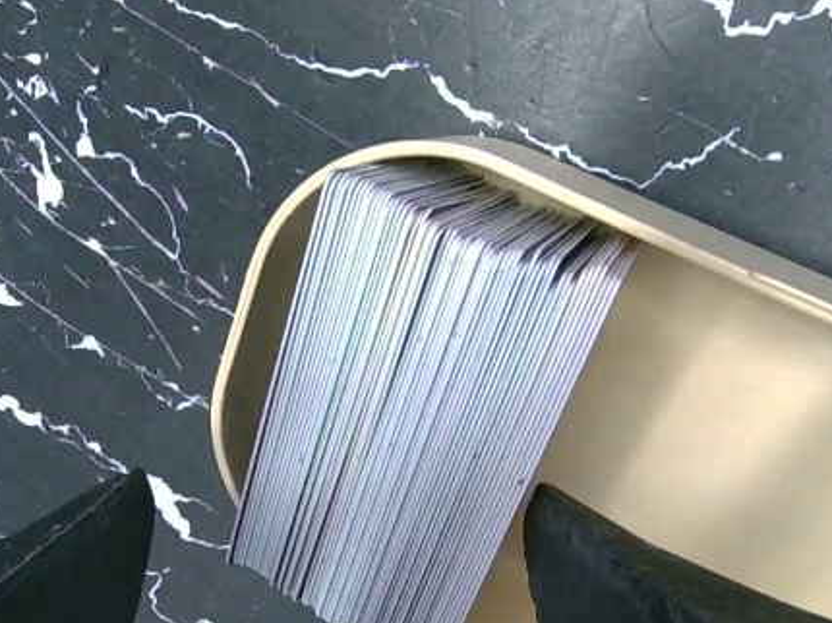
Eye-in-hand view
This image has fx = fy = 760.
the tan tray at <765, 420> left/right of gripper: right
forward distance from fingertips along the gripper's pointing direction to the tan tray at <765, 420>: 2.3 centimetres
